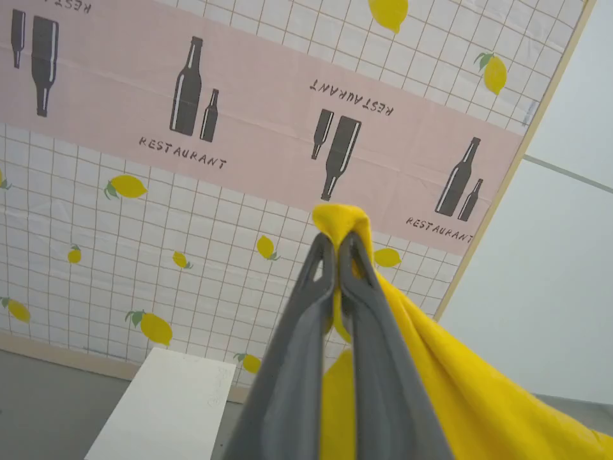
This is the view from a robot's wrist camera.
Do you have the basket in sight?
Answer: no
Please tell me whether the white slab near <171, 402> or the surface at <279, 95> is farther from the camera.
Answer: the white slab near <171, 402>
